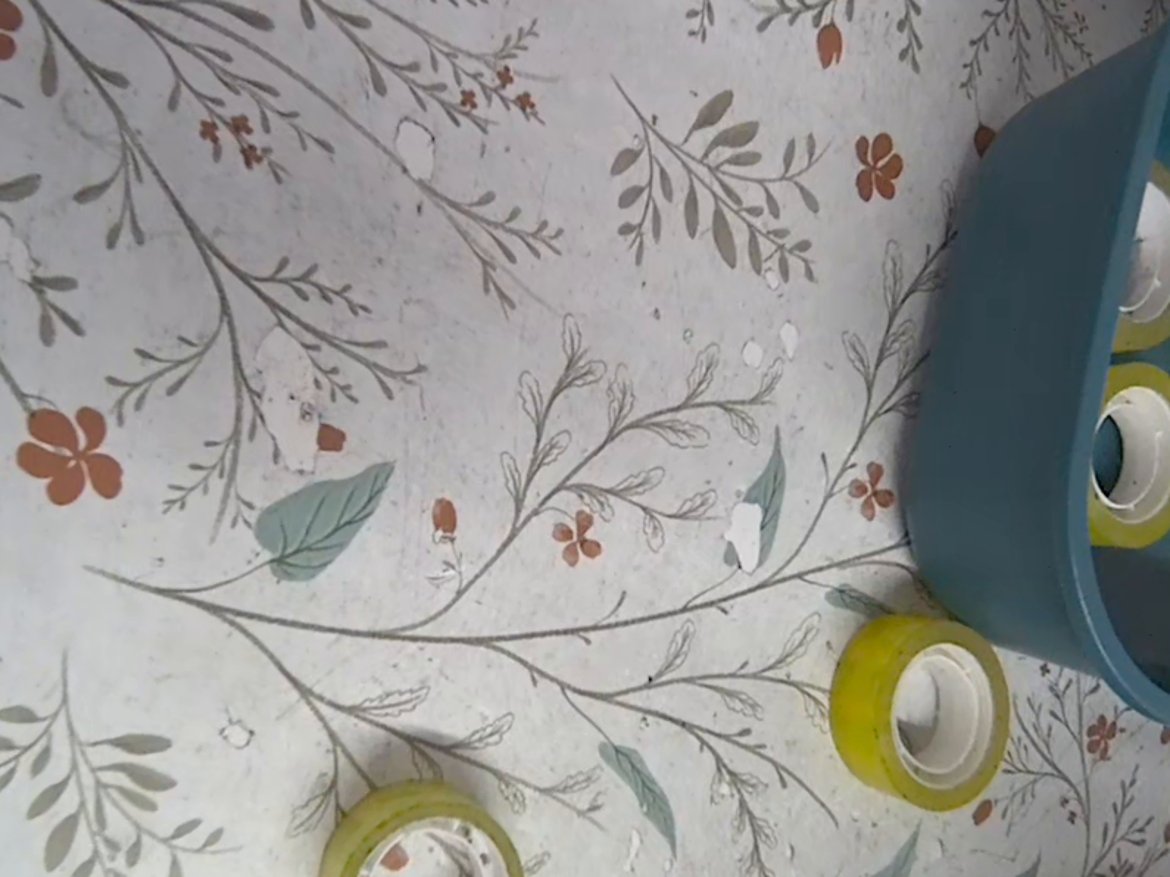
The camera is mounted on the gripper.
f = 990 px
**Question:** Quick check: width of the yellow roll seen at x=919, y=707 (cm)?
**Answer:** 5 centimetres.

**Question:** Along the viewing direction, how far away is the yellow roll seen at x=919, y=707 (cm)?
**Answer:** 27 centimetres.

